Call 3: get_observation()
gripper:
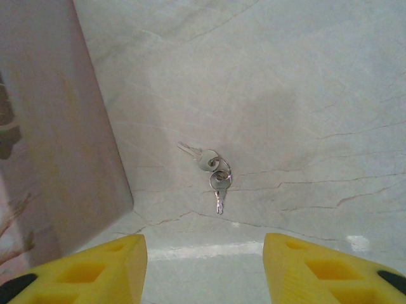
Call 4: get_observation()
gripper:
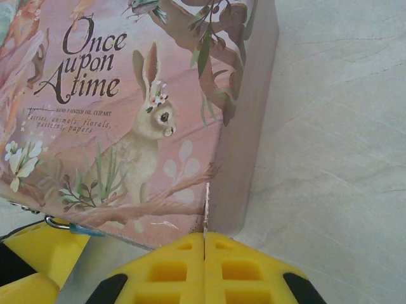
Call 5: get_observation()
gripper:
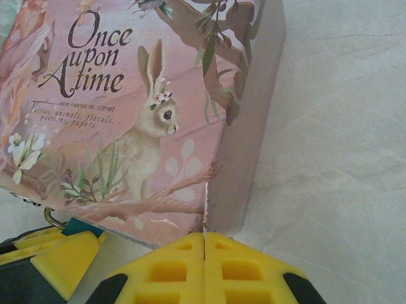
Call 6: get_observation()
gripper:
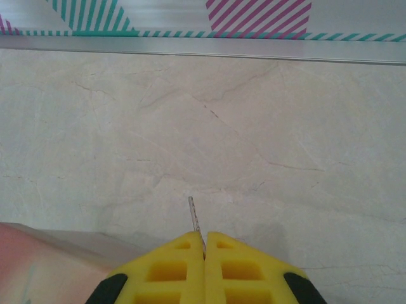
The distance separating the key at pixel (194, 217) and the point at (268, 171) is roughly six centimetres.
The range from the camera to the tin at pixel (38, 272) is ten centimetres.
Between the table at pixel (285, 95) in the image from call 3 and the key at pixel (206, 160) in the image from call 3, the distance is six centimetres.
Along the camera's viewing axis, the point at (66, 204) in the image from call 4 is thirteen centimetres out.
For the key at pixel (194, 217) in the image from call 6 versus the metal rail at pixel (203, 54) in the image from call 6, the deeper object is the metal rail.
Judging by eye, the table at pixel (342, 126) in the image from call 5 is sixteen centimetres from the camera.
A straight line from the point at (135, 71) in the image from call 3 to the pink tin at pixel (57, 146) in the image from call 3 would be seven centimetres long.
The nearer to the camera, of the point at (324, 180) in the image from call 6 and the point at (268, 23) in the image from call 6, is the point at (324, 180) in the image from call 6.
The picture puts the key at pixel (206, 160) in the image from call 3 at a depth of sixteen centimetres.
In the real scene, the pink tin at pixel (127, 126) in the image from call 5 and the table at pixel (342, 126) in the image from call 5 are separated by fourteen centimetres, point to point.
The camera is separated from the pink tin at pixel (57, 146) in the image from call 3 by thirteen centimetres.
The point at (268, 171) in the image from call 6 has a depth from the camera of eighteen centimetres.
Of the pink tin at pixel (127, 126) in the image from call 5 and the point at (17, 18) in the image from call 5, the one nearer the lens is the pink tin at pixel (127, 126) in the image from call 5.
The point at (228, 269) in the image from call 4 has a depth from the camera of seven centimetres.
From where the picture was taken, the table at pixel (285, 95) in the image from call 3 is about fourteen centimetres away.
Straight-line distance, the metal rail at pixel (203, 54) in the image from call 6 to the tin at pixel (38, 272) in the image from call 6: twenty-one centimetres.
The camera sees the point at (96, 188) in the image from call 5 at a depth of twelve centimetres.
